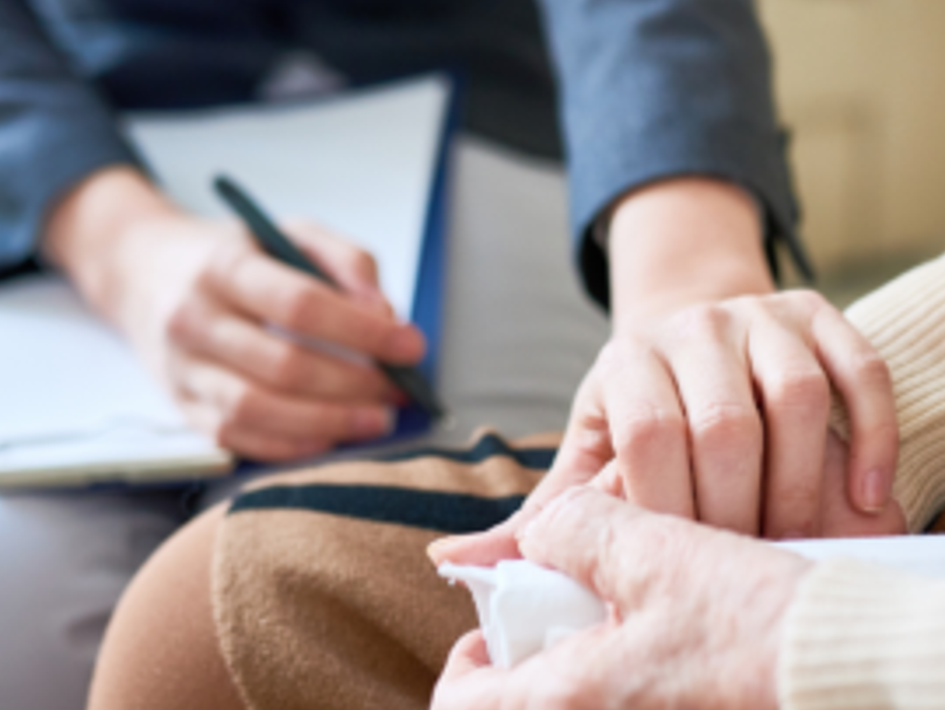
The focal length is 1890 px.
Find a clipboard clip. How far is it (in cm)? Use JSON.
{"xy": [106, 456], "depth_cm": 73.1}
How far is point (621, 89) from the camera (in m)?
0.751
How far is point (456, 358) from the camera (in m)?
0.800
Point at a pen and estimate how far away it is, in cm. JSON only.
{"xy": [309, 267], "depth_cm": 76.1}
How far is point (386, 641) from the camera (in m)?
0.571
